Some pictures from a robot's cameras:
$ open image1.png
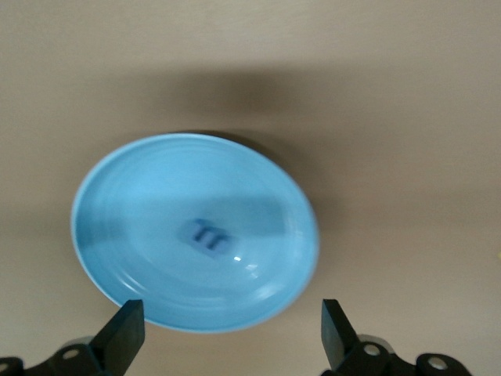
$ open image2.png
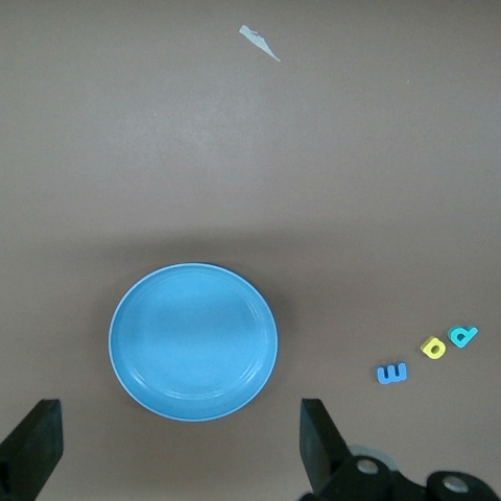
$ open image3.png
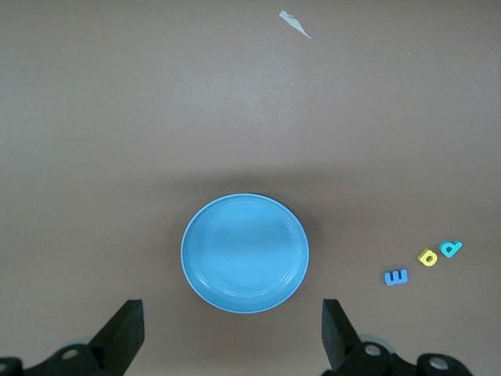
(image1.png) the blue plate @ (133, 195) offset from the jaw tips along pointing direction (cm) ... 8.8
